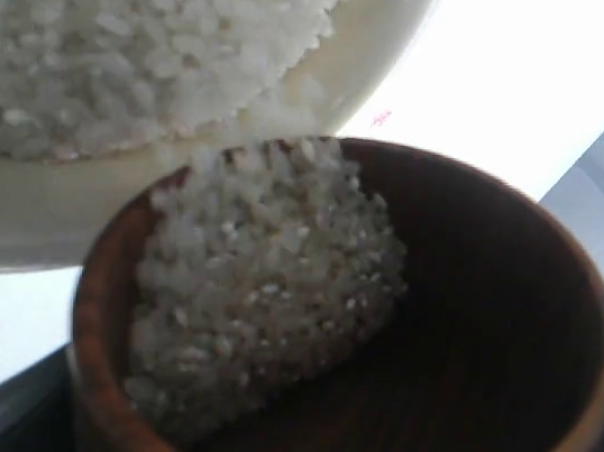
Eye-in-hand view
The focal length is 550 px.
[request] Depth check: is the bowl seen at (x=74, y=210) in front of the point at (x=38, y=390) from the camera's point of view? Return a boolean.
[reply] false
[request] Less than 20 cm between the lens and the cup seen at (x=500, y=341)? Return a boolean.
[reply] true
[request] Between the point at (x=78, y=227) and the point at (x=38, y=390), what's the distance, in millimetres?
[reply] Best guess: 44 mm.
